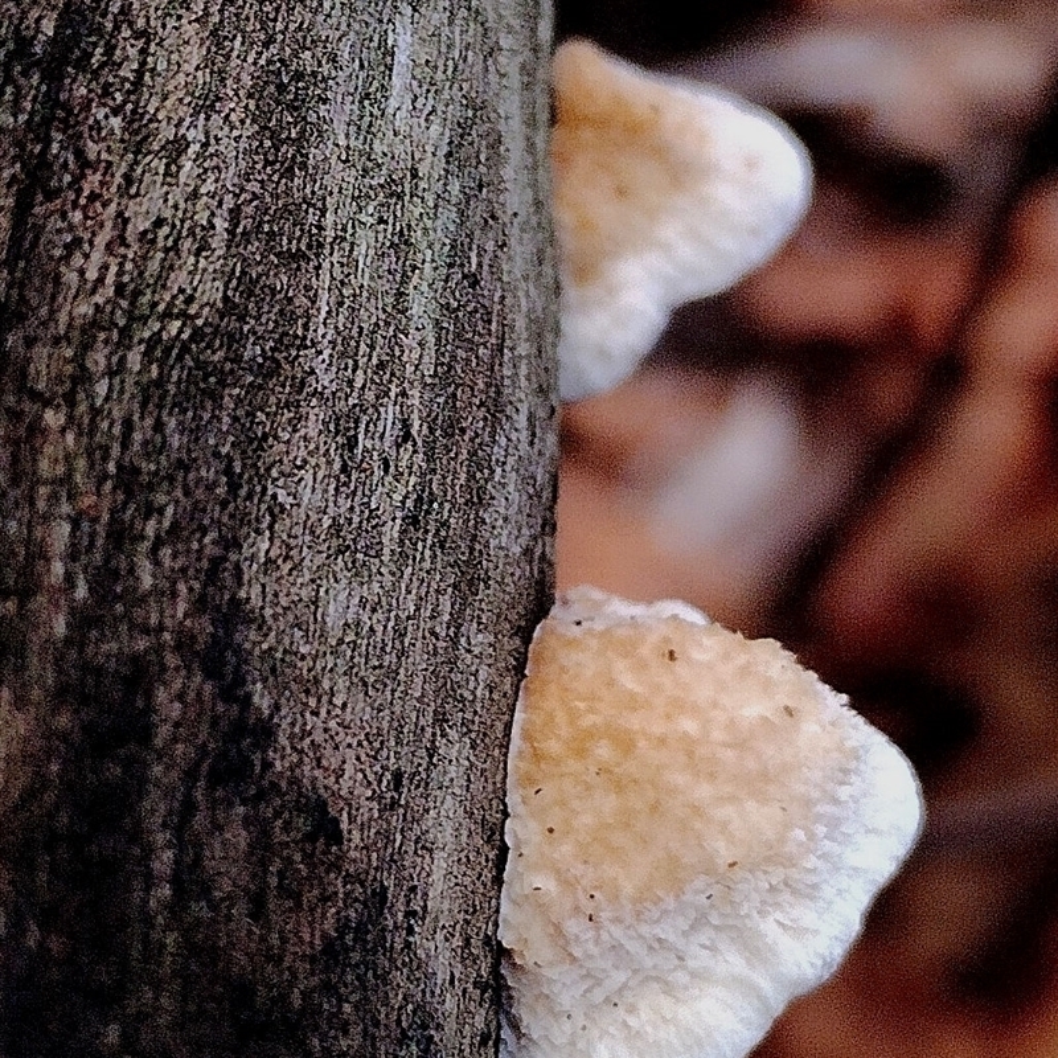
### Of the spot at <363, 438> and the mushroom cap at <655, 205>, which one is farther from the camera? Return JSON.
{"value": "mushroom cap at <655, 205>"}

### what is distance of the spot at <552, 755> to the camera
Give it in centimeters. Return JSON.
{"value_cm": 10.6}

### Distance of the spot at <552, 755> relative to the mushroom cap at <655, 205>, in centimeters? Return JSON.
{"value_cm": 5.2}

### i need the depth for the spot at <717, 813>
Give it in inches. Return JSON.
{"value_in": 4.1}

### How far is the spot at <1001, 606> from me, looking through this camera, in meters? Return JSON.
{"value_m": 0.147}

